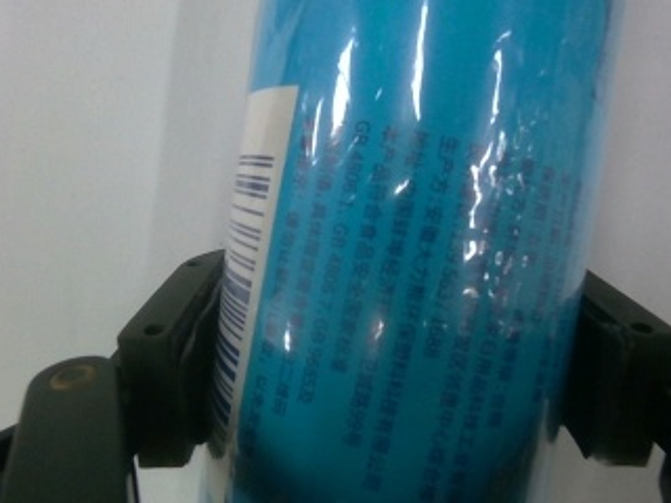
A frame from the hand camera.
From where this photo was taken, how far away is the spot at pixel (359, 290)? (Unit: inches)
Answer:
2.5 in
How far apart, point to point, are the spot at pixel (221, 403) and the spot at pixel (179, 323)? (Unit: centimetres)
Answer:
1.5 cm
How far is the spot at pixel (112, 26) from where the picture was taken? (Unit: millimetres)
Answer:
106 mm
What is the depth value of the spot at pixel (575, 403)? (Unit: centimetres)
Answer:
7.7 cm
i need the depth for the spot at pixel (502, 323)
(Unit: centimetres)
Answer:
6.4 cm
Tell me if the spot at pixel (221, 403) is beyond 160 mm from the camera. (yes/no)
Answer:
no
